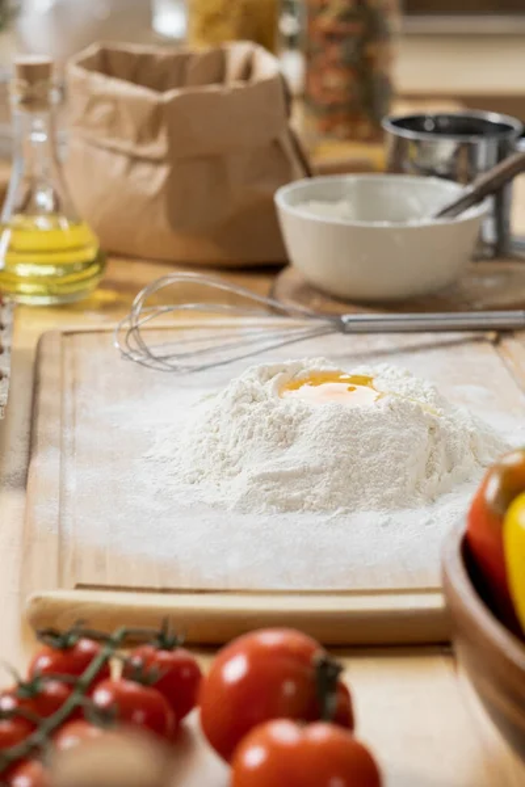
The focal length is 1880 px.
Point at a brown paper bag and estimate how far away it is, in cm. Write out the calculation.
Position in the image: (181, 152)
Edge pixels: (68, 74), (284, 249)
Size in the image = sqrt((284 - 68)^2 + (249 - 74)^2) = 278 px
Real size ≈ 21.3 cm
Depth = focal length * real size / size in the image = 1880 * 21.3 / 278 = 144.0 cm
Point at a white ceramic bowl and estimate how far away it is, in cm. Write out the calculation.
Position in the image: (378, 235)
Edge pixels: (281, 227), (475, 243)
Size in the image = sqrt((475 - 281)^2 + (243 - 227)^2) = 195 px
Real size ≈ 13.8 cm
Depth = focal length * real size / size in the image = 1880 * 13.8 / 195 = 133.0 cm
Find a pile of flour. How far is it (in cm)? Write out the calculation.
Position in the image: (323, 445)
Edge pixels: (152, 453), (504, 442)
Size in the image = sqrt((504 - 152)^2 + (453 - 442)^2) = 352 px
Real size ≈ 19.9 cm
Depth = focal length * real size / size in the image = 1880 * 19.9 / 352 = 106.3 cm
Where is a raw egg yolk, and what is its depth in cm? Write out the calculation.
Position in the image: (332, 388)
Edge pixels: (282, 387), (381, 392)
Size in the image = sqrt((381 - 282)^2 + (392 - 387)^2) = 99 px
Real size ≈ 5.8 cm
Depth = focal length * real size / size in the image = 1880 * 5.8 / 99 = 110.1 cm
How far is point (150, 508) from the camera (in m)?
1.045
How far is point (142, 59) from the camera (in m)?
1.549
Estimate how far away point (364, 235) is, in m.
1.312
